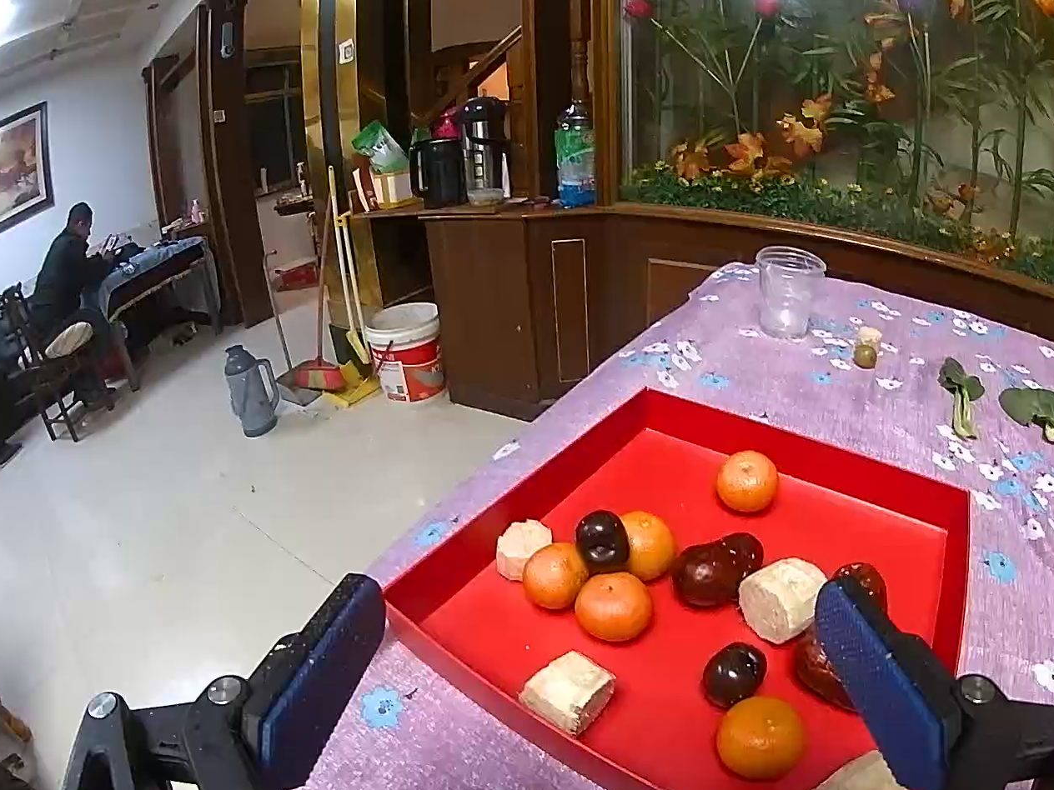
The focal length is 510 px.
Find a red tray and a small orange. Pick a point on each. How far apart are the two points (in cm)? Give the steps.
Red tray: at (841, 507), depth ≈ 29.7 cm
Small orange: at (749, 477), depth ≈ 28.4 cm
Gap across the image ≈ 7.1 cm
Depth gap = 29.7 - 28.4 = 1.3 cm
Distance = √(gap across the image² + depth gap²) = √(7.1² + 1.3²) = 7.2 cm
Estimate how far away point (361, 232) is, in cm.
179.9
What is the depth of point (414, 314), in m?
1.886
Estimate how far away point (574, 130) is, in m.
1.327
